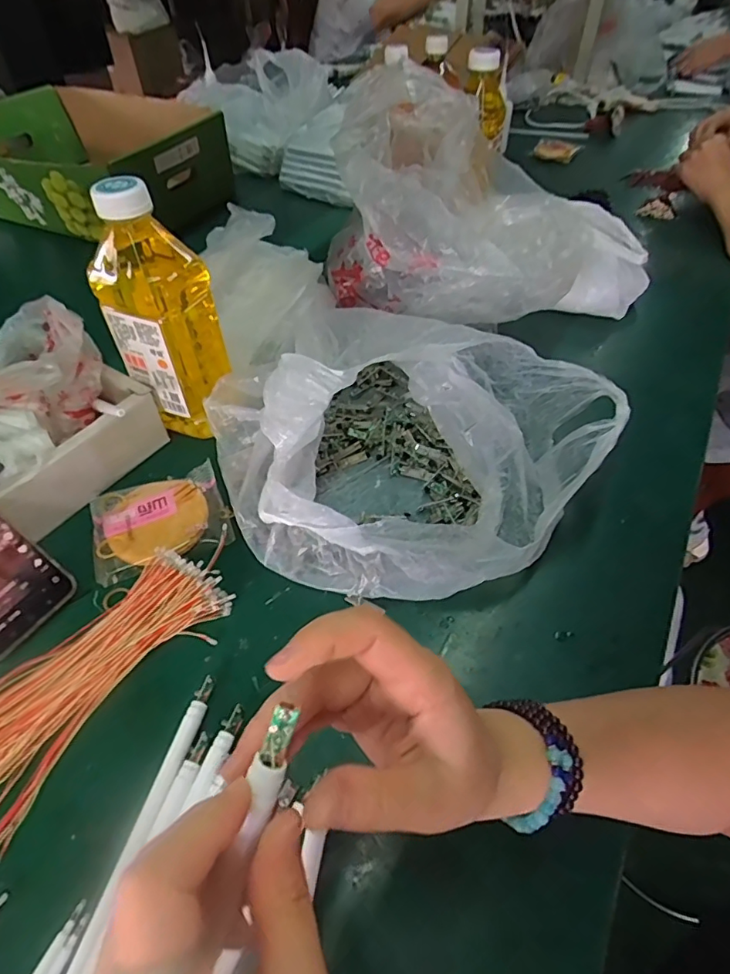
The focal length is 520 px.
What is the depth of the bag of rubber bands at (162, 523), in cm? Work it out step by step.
Edge pixels: (93, 558), (229, 511)
Physical size ≈ 12.2 cm
Apparent size = √((229 - 93)² + (558 - 511)²) = 144 px
Distance from the camera = focal length × physical size / apparent size = 520 × 12.2 / 144 = 44.1 cm
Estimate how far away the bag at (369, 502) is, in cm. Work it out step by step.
Edge pixels: (207, 415), (628, 415)
Physical size ≈ 36.2 cm
Apparent size = 628 - 207 = 421 px
Distance from the camera = focal length × physical size / apparent size = 520 × 36.2 / 421 = 44.7 cm
